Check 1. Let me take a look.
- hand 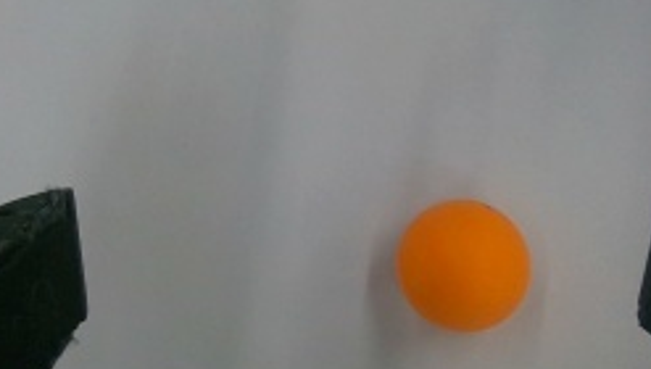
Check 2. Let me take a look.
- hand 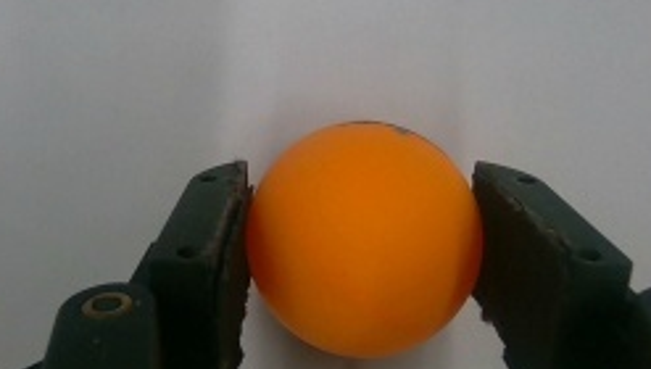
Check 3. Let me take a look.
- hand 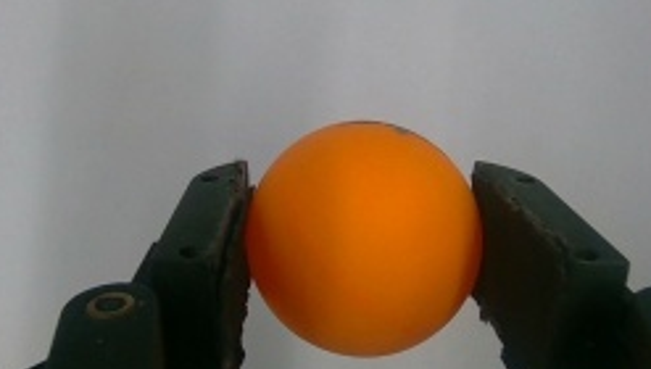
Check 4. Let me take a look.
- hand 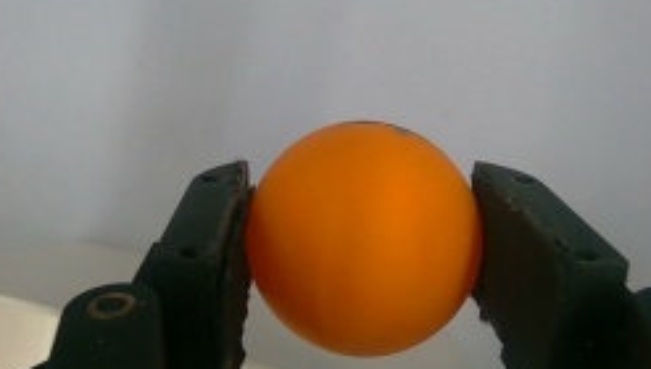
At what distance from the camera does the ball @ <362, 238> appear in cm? About 7.7 cm from the camera.
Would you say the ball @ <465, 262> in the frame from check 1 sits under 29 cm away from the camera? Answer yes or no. Yes
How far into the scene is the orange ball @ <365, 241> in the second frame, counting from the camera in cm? Roughly 7.5 cm from the viewpoint.
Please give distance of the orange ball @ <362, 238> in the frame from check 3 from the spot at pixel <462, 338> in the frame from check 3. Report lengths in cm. About 16.8 cm.
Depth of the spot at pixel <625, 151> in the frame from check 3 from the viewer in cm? 22.2 cm from the camera.
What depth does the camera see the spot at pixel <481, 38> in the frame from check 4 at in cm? Roughly 30.0 cm.
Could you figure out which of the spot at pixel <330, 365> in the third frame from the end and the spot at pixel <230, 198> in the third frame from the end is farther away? The more distant is the spot at pixel <330, 365> in the third frame from the end.
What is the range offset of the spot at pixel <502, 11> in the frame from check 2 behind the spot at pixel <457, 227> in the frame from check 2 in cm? It's 4.3 cm deeper.
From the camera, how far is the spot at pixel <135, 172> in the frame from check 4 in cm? Roughly 33.3 cm from the viewpoint.
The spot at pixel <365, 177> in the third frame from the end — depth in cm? Approximately 7.7 cm.
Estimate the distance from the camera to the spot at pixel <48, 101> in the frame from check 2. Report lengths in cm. The camera is 12.4 cm from the spot at pixel <48, 101> in the frame from check 2.
